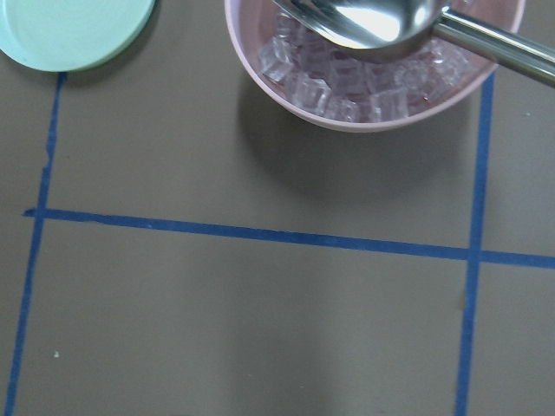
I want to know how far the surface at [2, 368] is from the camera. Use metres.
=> 0.381 m
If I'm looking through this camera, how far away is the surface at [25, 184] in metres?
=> 0.393 m
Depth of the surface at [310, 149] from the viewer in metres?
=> 0.363 m
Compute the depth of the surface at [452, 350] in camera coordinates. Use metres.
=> 0.336 m
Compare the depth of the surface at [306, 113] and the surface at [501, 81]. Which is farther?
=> the surface at [501, 81]
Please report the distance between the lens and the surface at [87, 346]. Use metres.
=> 0.373 m
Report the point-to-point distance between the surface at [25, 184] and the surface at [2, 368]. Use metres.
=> 0.179 m
